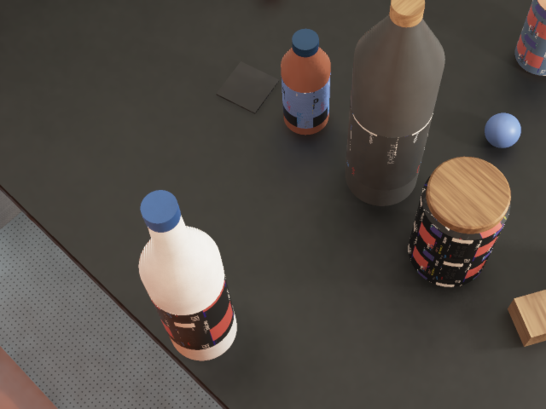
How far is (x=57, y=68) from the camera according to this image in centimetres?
109.1

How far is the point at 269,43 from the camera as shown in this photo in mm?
1096

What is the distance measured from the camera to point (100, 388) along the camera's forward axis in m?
1.715

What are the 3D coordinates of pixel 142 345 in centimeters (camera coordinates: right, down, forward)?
(-28.3, 30.5, 175.5)

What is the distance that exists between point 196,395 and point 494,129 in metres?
0.972

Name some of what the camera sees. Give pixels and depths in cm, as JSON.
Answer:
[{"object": "ball", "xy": [502, 130], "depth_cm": 97.3}]

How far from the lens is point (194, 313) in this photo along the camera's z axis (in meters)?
0.766

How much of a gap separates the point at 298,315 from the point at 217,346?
4.03 inches

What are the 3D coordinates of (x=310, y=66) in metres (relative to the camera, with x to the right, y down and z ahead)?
(0.043, -0.156, 0.920)

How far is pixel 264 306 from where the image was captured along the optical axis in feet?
3.034

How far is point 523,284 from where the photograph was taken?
924mm

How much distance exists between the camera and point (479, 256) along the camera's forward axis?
33.68 inches

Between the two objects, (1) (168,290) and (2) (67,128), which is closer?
(1) (168,290)

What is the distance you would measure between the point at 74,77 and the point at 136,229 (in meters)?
0.247

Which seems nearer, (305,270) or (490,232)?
(490,232)

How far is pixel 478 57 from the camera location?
3.515ft

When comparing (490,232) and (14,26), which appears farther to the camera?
(14,26)

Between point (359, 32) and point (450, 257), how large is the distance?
38.5 cm
